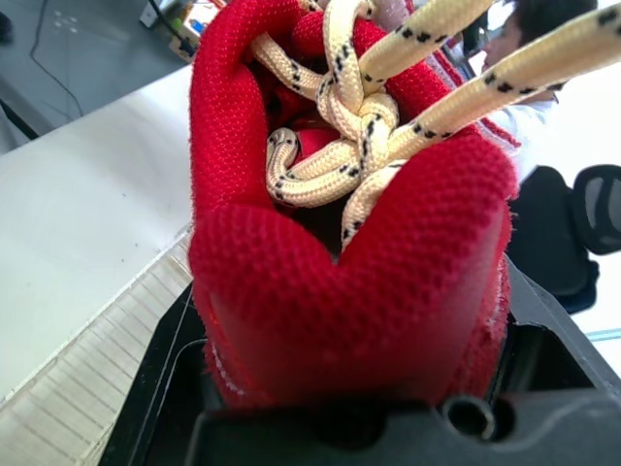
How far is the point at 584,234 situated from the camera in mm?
961

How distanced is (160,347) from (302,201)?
37 millimetres

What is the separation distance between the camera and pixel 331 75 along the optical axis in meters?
0.07

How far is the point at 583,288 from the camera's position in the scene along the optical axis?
0.94 meters

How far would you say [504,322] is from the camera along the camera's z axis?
0.205 ft

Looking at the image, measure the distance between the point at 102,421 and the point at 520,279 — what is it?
1.061ft

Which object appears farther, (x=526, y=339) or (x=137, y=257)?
(x=137, y=257)

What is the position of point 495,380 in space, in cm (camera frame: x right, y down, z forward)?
(3.0, 2.4, 6.2)

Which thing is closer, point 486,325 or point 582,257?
point 486,325

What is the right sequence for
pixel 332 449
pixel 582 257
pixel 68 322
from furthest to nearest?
pixel 582 257, pixel 68 322, pixel 332 449

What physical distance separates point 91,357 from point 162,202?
16.0 cm

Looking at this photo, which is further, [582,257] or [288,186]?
[582,257]

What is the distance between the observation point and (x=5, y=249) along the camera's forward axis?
283 mm

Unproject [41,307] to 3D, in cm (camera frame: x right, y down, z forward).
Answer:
(-20.7, 5.7, 28.6)

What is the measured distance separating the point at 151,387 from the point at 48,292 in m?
0.29

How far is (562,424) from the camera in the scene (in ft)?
0.17

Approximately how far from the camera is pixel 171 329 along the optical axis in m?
0.07

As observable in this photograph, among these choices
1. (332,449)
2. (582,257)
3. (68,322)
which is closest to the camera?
(332,449)

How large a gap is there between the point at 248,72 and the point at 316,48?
1.3 centimetres

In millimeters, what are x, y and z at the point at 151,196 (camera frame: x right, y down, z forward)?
(-162, -37, 381)

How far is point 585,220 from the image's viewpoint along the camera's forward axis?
0.97m

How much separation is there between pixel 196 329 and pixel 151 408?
0.01 meters

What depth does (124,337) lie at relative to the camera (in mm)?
318
